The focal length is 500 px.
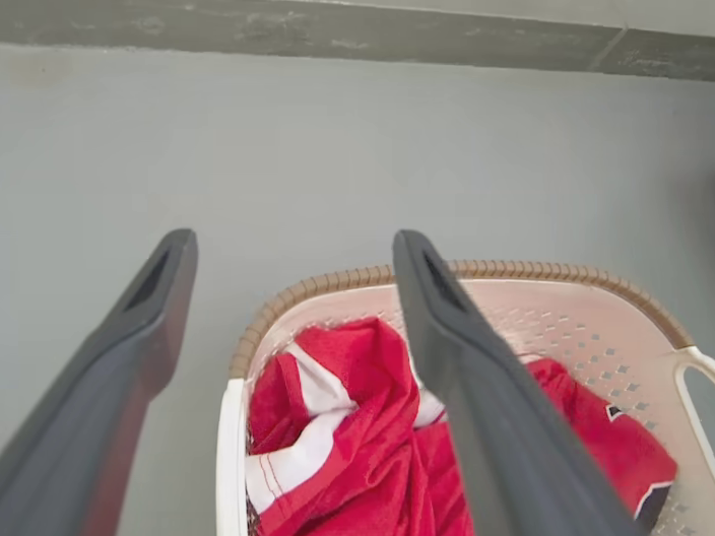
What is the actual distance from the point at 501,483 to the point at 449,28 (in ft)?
1.941

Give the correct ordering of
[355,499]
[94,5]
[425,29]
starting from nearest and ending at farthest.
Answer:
1. [355,499]
2. [94,5]
3. [425,29]

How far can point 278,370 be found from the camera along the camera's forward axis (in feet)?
1.023

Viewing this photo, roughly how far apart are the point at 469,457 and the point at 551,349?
0.346 metres

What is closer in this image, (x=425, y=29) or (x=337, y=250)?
(x=337, y=250)

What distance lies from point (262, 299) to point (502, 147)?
328mm

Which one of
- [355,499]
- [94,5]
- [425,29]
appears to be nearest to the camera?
[355,499]

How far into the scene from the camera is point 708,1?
71.8cm

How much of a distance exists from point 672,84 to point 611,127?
0.165 meters

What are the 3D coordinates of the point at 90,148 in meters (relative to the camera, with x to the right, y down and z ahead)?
(-0.251, -0.112, 0.430)

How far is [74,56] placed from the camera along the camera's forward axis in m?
0.470

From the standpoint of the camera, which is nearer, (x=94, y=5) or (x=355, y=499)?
(x=355, y=499)

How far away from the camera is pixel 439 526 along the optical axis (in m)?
0.335

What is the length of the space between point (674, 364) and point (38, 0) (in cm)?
60.7

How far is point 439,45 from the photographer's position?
588 millimetres

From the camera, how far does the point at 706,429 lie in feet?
1.581

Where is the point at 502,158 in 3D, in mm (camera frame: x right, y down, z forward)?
(156, -121, 566)

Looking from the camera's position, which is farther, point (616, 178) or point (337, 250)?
point (616, 178)

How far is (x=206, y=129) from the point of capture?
1.563 feet

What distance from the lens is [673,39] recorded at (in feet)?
2.158

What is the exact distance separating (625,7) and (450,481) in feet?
2.041

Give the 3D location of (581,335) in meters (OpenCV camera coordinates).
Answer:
(0.152, 0.045, 0.377)

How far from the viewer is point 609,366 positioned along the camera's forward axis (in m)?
0.377
